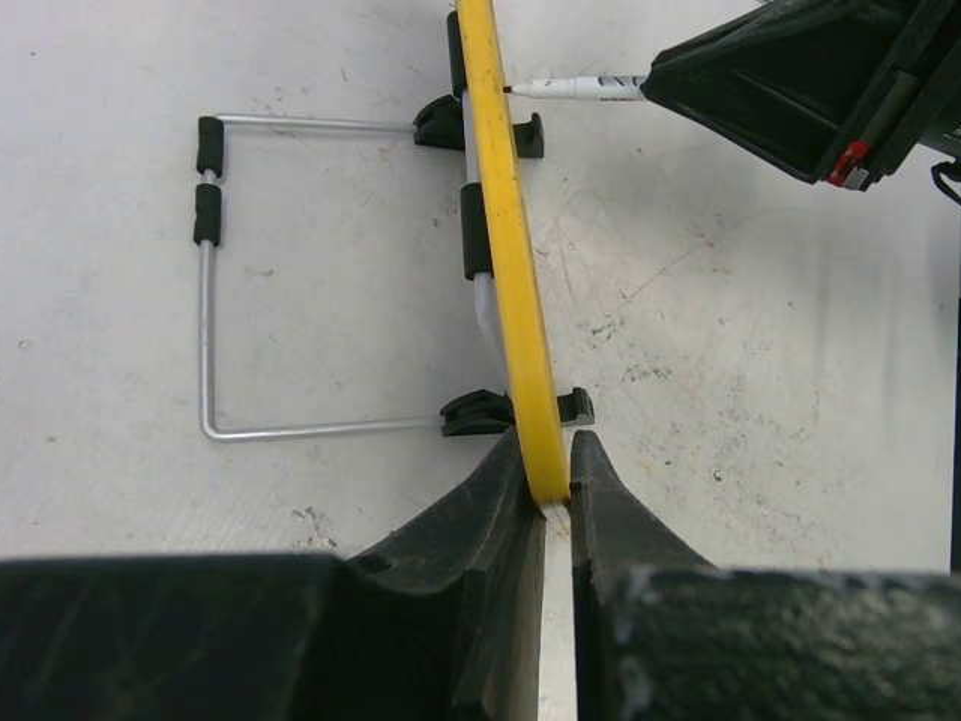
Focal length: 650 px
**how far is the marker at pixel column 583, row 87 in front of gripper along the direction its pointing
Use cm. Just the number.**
19.0

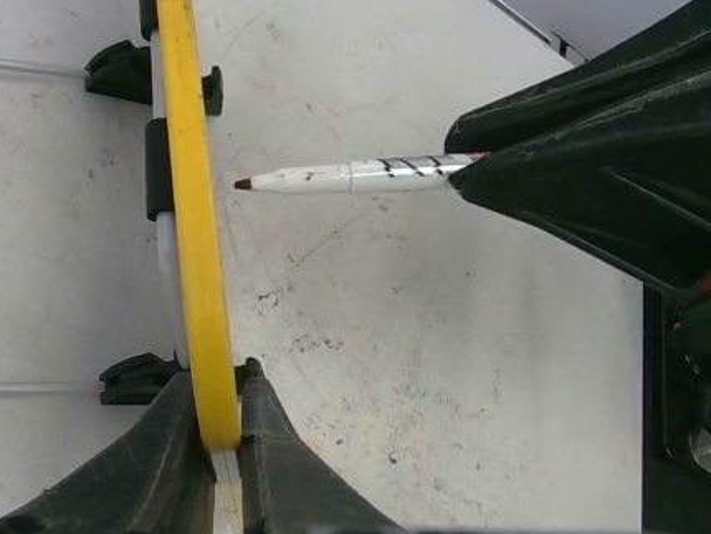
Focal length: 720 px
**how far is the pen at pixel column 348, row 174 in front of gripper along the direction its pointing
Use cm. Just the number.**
7.9

